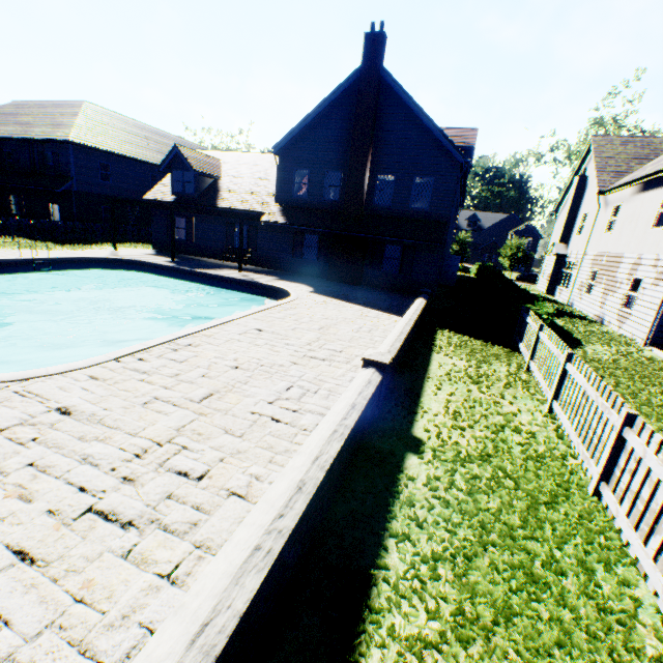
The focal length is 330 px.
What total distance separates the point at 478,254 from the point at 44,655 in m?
78.1

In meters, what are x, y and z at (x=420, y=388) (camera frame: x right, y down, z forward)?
(1.86, 1.21, 6.95)

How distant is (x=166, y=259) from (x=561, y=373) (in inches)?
818

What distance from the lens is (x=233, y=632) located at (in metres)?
1.81

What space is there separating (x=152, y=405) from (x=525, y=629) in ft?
16.8

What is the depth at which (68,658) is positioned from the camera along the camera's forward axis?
219 centimetres

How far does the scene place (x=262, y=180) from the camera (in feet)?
74.6

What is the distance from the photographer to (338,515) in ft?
11.9

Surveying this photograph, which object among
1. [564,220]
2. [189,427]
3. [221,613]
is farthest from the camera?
[564,220]

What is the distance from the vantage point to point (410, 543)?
3381 millimetres

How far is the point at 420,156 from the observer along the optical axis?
17.0 metres

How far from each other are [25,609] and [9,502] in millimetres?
1260

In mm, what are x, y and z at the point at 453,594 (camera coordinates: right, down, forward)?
(1078, 2326, 2936)

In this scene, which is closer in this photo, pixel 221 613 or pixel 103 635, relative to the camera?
pixel 221 613

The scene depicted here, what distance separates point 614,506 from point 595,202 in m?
24.2

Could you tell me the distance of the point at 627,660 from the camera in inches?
99.7

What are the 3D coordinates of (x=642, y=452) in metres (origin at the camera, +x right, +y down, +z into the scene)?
(3.37, 1.31, 3.59)

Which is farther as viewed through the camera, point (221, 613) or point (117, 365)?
point (117, 365)

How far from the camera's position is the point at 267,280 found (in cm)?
1739

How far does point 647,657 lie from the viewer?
2602 mm

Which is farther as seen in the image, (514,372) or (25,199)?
(25,199)

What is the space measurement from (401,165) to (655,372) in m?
13.9

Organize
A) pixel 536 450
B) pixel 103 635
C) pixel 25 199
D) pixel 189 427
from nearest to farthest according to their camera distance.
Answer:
1. pixel 103 635
2. pixel 189 427
3. pixel 536 450
4. pixel 25 199
